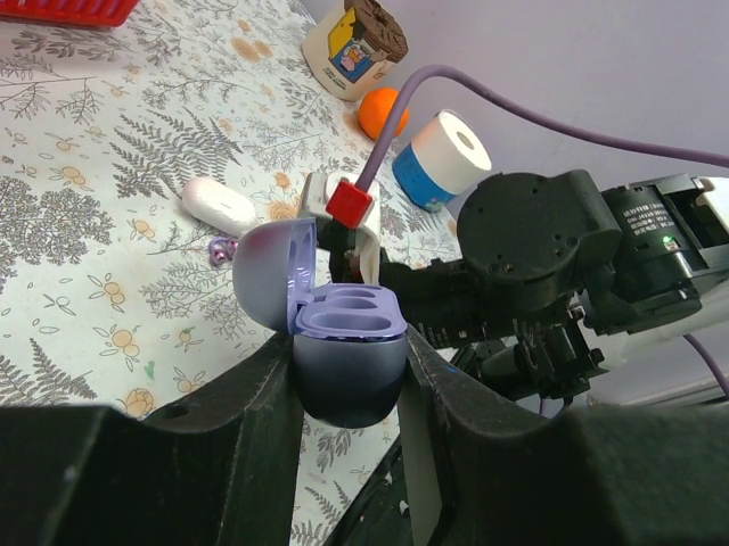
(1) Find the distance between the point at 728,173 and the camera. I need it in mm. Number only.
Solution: 599
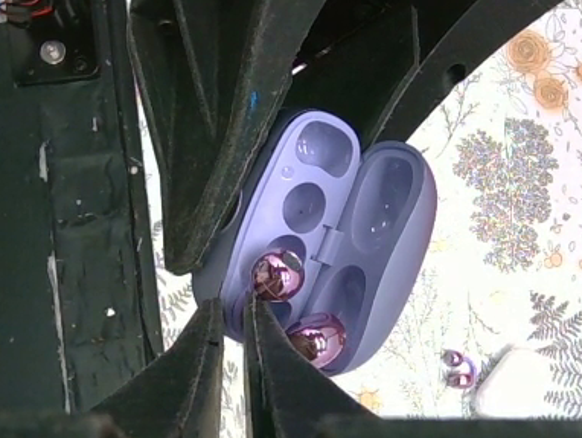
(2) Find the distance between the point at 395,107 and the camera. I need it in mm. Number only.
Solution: 165
